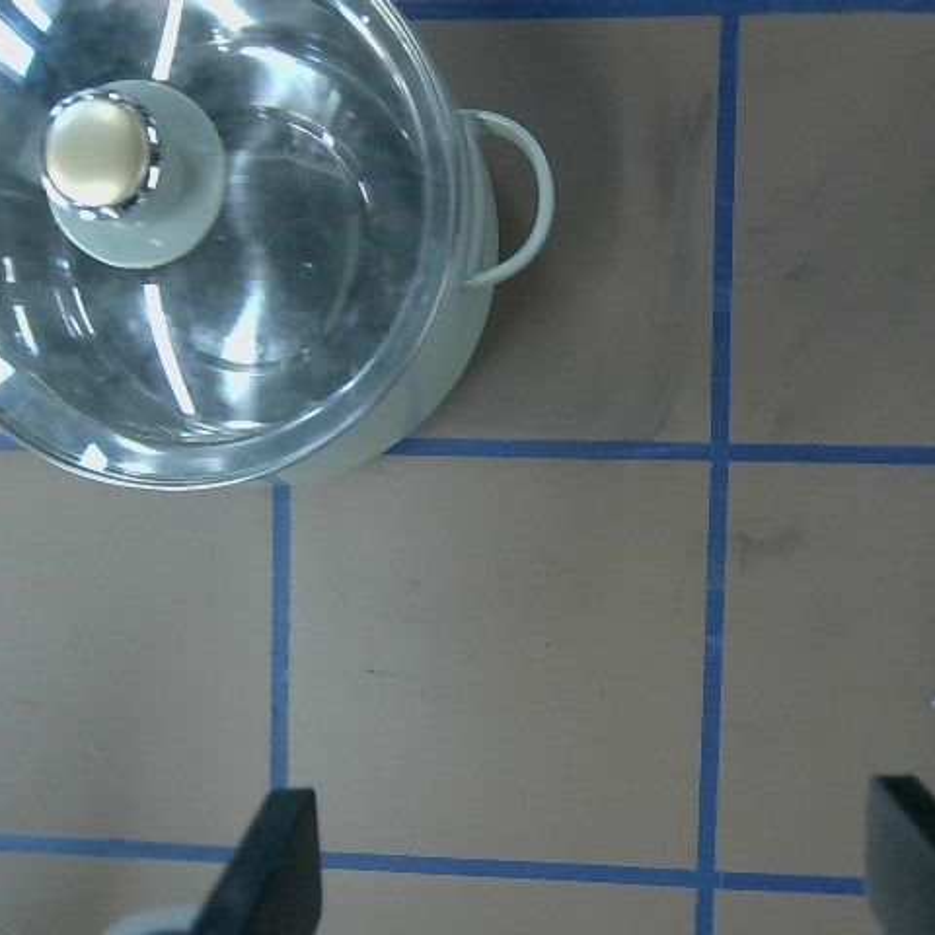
[request] I need the approach-axis distance from the fingertips to the lid at (178, 228). Measure in centimetres.
[reply] about 18.8 centimetres
[request] Is the target, the lid at (178, 228), left or right of where the fingers are?
[reply] left
[request] Relative to the claw's center line in the wrist camera, how far up or down is the lid at (178, 228), in centimetres?
[reply] 13.1 centimetres up
